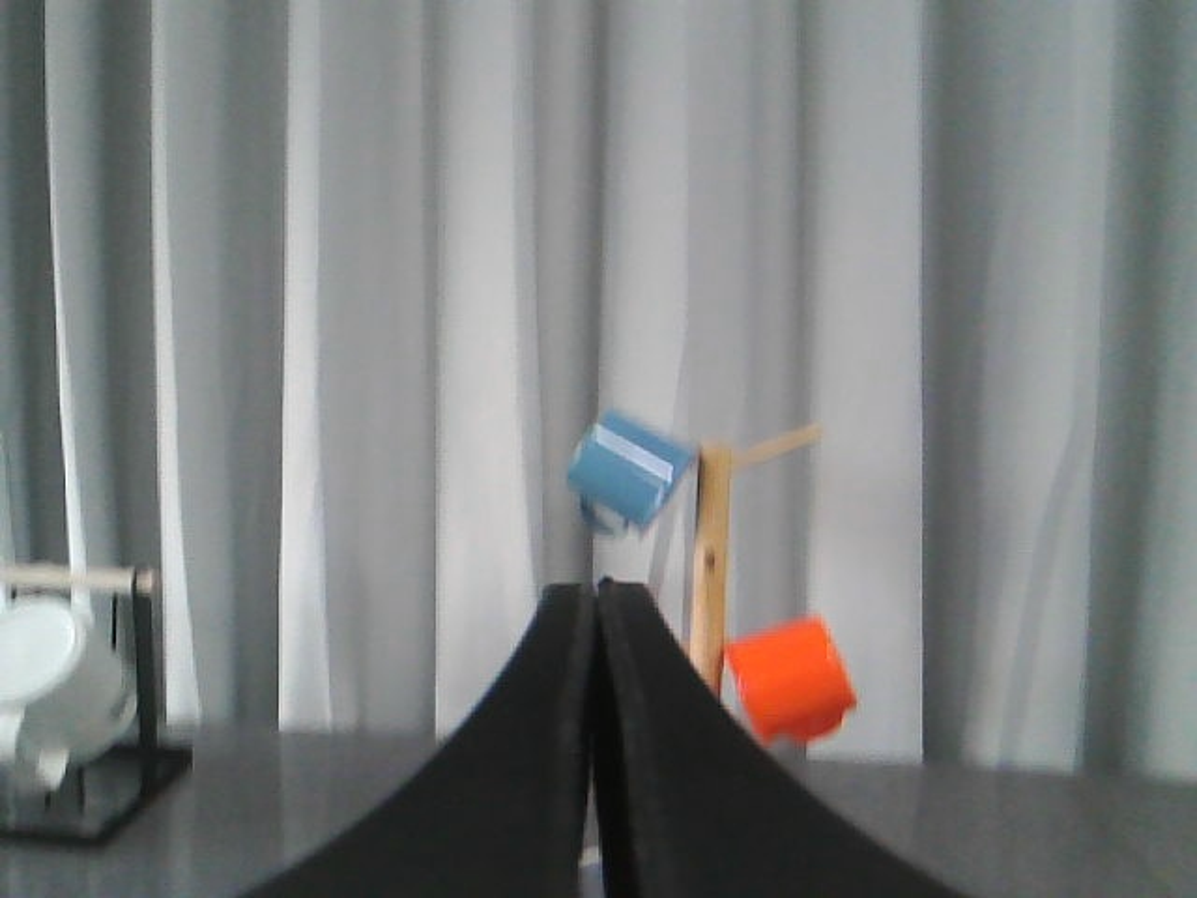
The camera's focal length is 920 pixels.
Between the claim that the cup is further left than the white mug and the claim that the white mug is further left than the cup, which is correct, the second claim or the first claim?
the second claim

Would someone who claims the cup lies right of the image centre be mistaken?
no

A puck slides from the white mug horizontally toward the left border of the image. Will it go over the image's central vertical line?
no

